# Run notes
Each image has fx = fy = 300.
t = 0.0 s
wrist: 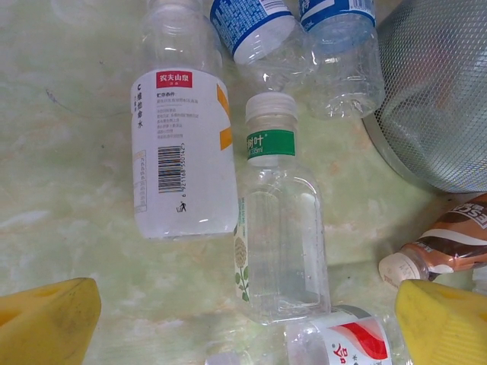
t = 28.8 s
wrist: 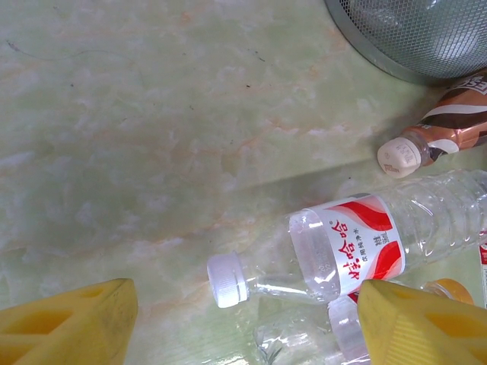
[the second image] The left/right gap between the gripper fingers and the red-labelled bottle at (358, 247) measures 67 mm right.
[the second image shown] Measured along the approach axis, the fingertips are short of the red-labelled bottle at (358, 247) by 72 mm.
